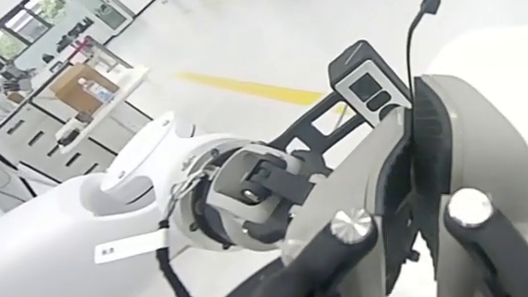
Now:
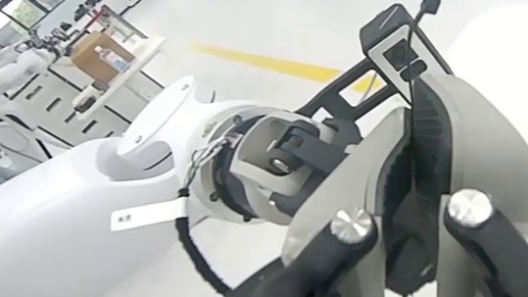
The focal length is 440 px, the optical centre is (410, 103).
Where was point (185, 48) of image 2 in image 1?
[170, 76]
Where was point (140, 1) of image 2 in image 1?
[124, 30]
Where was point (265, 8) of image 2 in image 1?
[251, 33]
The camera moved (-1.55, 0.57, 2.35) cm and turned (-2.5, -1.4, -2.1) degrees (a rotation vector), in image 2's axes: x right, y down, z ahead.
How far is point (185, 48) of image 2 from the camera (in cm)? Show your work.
Match in image 1: (170, 76)
Lens distortion: small
Without the rotation = (170, 76) rotated by (2.5, 1.4, 2.1) degrees = (184, 49)
Parallax in x = 184 - 185 = -1 px, too small to triangulate
Estimated depth ≈ 442.4 cm
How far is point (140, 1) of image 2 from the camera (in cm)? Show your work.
Match in image 1: (124, 30)
Lens distortion: small
Without the rotation = (124, 30) rotated by (2.5, 1.4, 2.1) degrees = (140, 1)
Parallax in x = 140 - 140 = 0 px, too small to triangulate
Estimated depth ≈ 610.2 cm
